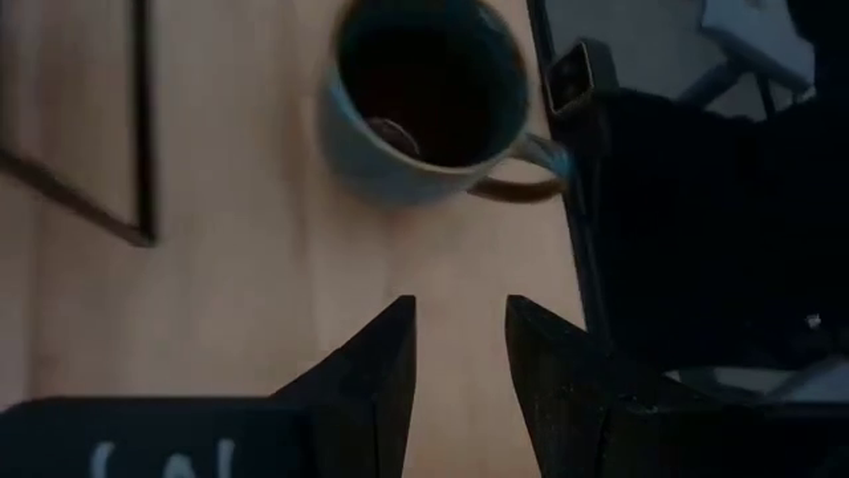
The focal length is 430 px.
Is the gripper lined up with the light blue mug seen at x=426, y=94 to within 31 mm?
Options: No | Yes
No

How far does the TCP still need to travel forward to reach the level of the light blue mug seen at x=426, y=94?
Options: 178 mm | 84 mm | 375 mm | 790 mm
178 mm

